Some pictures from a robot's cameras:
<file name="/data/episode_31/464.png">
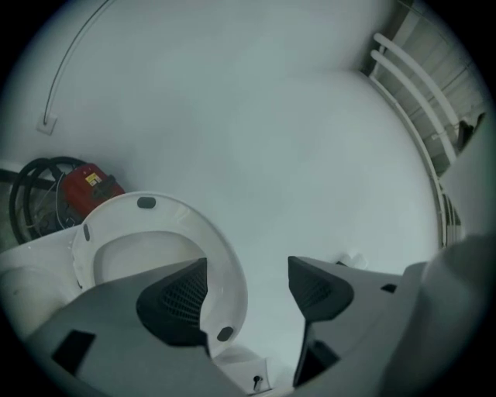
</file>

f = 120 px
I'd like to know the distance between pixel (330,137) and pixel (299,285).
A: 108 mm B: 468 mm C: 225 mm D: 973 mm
B
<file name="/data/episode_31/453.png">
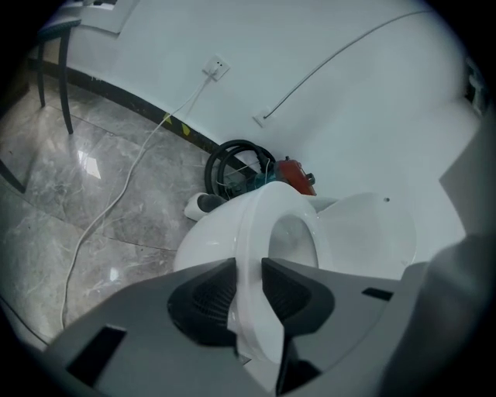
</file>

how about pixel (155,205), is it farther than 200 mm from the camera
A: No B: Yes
B
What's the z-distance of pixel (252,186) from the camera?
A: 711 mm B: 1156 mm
A
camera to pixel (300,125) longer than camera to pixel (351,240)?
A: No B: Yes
B
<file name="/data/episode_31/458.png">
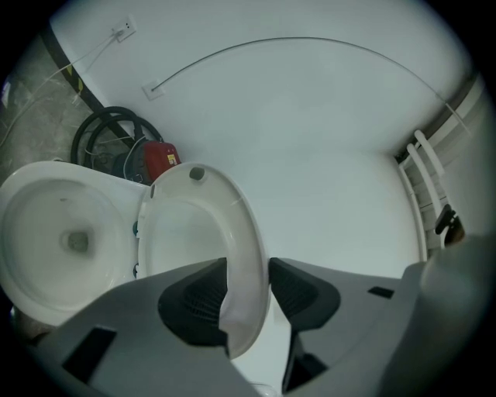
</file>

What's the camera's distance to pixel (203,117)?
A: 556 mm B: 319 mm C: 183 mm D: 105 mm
A
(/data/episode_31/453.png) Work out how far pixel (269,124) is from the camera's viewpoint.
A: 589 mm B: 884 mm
A
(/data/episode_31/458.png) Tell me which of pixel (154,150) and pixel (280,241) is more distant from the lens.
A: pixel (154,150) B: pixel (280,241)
B
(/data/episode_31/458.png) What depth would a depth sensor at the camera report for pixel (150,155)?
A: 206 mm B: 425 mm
B
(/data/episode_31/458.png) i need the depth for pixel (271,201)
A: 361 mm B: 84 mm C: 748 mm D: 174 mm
C
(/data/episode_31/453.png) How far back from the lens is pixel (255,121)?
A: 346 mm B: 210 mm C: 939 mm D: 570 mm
D
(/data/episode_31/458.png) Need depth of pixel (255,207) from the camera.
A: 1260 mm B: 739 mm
B
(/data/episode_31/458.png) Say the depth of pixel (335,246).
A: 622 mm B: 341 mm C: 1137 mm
A
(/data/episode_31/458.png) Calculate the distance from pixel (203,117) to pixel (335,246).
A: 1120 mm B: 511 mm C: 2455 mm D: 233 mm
A
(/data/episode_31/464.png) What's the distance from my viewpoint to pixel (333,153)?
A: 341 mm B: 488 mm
A
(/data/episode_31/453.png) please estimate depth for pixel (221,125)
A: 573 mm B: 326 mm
A
